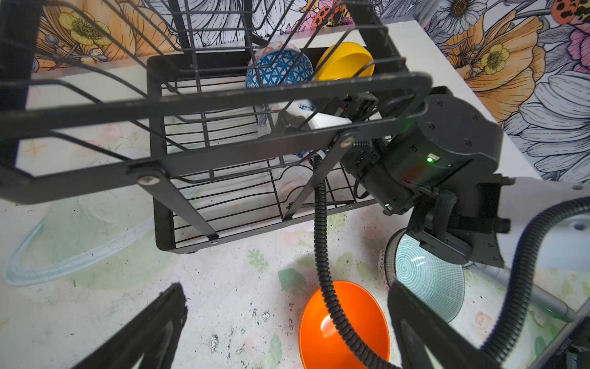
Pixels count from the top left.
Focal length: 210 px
Q1. What's the 3D distance the point at column 76, row 353 to the point at column 68, row 15 (centimeters)?
A1. 45.0 centimeters

Q2. Camera-to-point at column 437, row 355 range (centimeters)?
A2. 6.8 centimeters

Q3. Depth reading at the point at column 249, row 23 (centimeters)?
A3. 31.0 centimeters

Q4. Please report the distance between the lens and the point at column 308, row 317. Use centimeters.
A4. 26.1 centimeters

Q5. Give me the depth of the point at column 421, row 298. Use centimeters.
A5. 29.5 centimeters

Q6. Depth estimate for the point at column 76, row 353, please. Use centimeters.
A6. 23.9 centimeters

Q7. Work out how far the point at column 68, row 15 is from the camera's viewpoint. Use centimeters.
A7. 32.6 centimeters

Q8. The point at column 129, row 340 — depth (centimeters)?
A8. 6.2 centimeters

